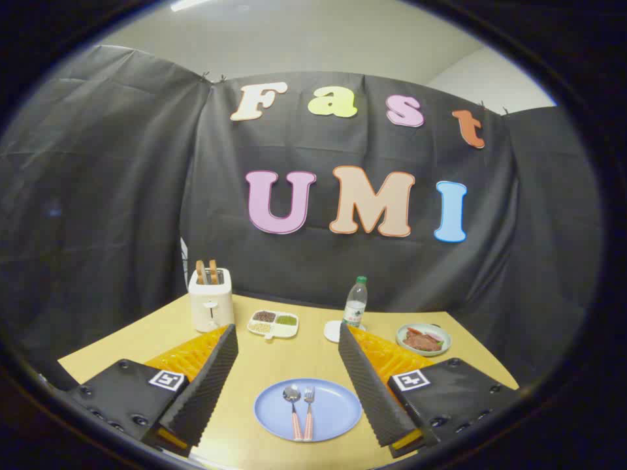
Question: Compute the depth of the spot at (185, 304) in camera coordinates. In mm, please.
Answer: Around 688 millimetres.

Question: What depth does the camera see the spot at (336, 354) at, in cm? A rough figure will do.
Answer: Estimated at 52 centimetres.

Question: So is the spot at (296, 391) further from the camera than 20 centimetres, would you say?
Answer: yes

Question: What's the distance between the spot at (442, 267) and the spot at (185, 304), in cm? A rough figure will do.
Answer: 110 centimetres

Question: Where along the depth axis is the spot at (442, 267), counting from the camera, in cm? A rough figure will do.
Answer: Roughly 83 centimetres.

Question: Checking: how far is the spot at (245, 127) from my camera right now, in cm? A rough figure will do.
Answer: Close to 82 centimetres.

